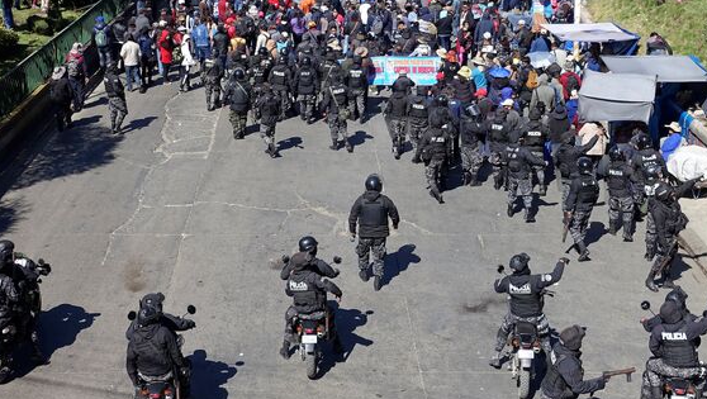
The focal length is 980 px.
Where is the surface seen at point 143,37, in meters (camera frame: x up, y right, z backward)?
(4.19, -5.42, -25.42)

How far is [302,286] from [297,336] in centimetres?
68

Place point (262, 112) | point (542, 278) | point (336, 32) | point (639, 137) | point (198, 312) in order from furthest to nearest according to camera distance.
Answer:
point (336, 32), point (262, 112), point (639, 137), point (198, 312), point (542, 278)

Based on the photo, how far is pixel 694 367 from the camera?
426 inches

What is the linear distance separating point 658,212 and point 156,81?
1573 centimetres

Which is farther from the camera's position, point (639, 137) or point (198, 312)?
point (639, 137)

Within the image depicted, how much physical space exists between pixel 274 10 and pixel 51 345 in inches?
733

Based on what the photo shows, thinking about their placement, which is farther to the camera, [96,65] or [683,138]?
[96,65]

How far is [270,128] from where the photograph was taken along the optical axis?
19910 mm

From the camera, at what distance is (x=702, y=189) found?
18.2 metres

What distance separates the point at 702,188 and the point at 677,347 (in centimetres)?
811

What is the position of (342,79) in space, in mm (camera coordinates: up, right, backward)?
(2633, -236, -21510)

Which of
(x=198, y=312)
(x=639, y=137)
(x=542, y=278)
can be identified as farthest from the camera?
(x=639, y=137)

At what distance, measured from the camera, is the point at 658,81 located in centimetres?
1919

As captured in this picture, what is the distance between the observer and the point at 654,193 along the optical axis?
1476cm

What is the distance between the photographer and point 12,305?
12.1 metres

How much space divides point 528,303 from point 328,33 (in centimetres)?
1597

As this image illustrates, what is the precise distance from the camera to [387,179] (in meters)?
19.2

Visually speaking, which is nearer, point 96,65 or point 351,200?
point 351,200

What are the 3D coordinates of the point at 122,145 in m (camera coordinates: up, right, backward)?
(1.17, -4.98, -21.15)

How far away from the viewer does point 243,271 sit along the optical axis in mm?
15126

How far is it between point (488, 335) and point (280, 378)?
9.69 feet

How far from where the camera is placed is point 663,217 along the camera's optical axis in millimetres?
14380
